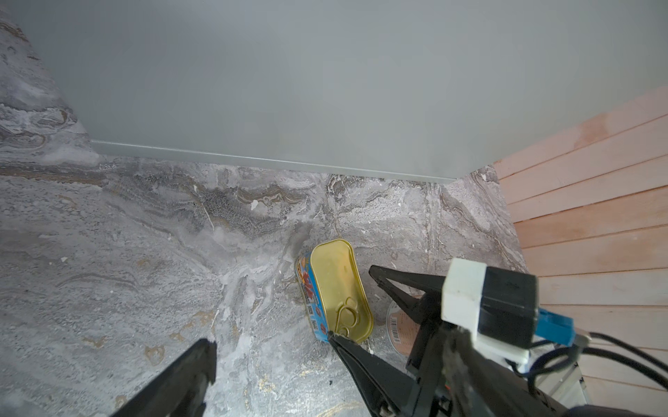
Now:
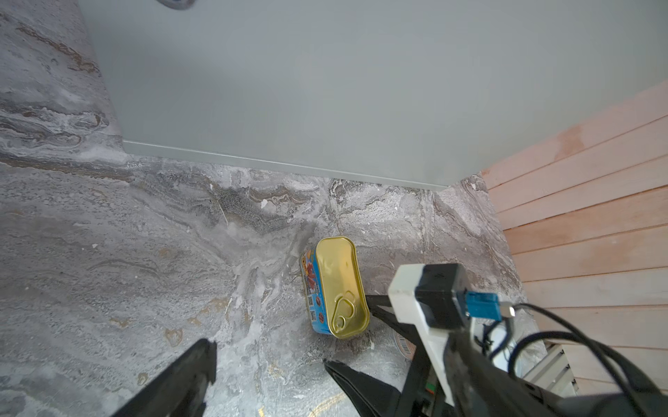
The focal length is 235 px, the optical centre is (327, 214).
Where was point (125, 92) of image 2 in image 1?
[79, 87]
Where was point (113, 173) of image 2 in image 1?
[84, 176]
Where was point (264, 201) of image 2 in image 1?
[254, 202]
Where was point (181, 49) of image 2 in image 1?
[133, 34]
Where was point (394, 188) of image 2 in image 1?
[398, 182]
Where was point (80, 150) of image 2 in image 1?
[44, 152]
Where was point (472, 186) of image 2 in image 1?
[482, 176]
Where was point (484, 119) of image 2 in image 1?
[500, 108]
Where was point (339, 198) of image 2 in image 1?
[338, 196]
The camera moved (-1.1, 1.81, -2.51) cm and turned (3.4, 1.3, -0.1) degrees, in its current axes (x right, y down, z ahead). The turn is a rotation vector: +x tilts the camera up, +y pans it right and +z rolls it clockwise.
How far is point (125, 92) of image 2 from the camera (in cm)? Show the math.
Match in image 1: (79, 87)
Lens distortion: small, but non-square pixels can throw off triangulation
Depth: about 17.7 cm
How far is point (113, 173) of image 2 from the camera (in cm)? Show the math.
Match in image 1: (84, 176)
Lens distortion: small
With the camera's turn undone = (84, 176) rotated by (-3.4, -1.3, 0.1) degrees = (75, 189)
Parallax in x = 75 - 113 = -38 px
Pixels from centre = 75 - 327 = -252 px
Depth = (focal length * move right - pixels from centre * move ahead) / parallax = (235 * (-1.1) - (-252) * (-2.51)) / (-38) = (-258.5 - 632.52) / (-38) = -891.02 / (-38) = 23.4 cm
